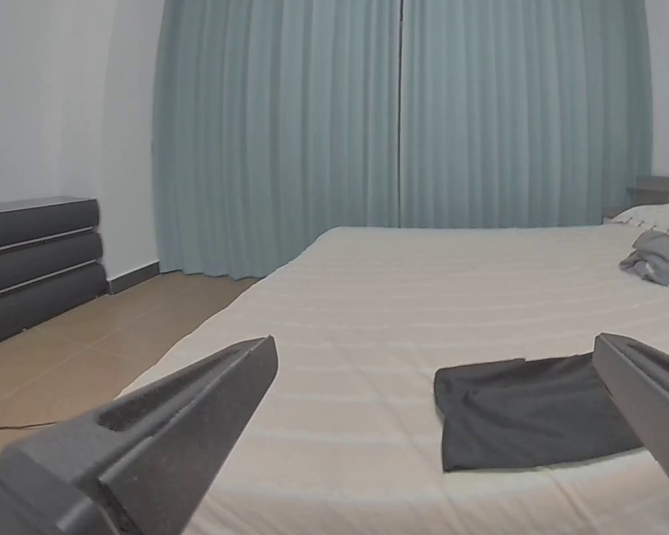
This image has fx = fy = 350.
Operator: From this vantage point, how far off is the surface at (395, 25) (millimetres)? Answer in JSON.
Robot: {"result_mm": 1655}
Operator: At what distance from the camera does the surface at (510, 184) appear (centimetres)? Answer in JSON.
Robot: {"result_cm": 179.5}
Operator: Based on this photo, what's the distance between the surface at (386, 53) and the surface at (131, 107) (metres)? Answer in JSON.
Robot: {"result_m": 1.612}
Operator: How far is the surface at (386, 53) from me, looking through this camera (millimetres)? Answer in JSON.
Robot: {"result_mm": 1715}
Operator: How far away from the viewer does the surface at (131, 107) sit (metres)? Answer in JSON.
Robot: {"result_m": 1.950}
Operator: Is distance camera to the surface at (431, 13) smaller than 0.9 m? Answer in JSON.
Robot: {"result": false}
